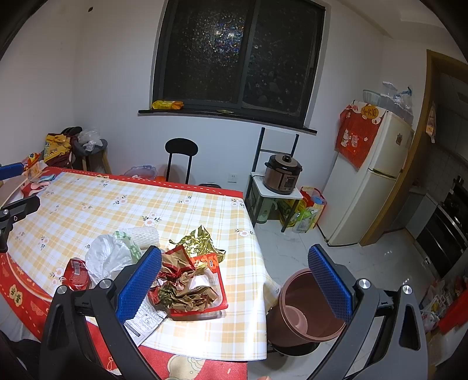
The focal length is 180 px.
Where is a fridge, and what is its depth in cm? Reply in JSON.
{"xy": [368, 181], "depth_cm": 113.5}
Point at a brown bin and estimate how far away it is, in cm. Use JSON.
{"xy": [304, 316], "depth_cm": 59.3}
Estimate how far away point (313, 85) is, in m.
1.346
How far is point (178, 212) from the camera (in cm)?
62.6
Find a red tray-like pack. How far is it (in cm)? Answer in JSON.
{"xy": [221, 294], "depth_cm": 33.9}
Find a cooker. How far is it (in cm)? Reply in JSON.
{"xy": [282, 174], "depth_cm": 130.0}
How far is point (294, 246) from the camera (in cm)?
153.7
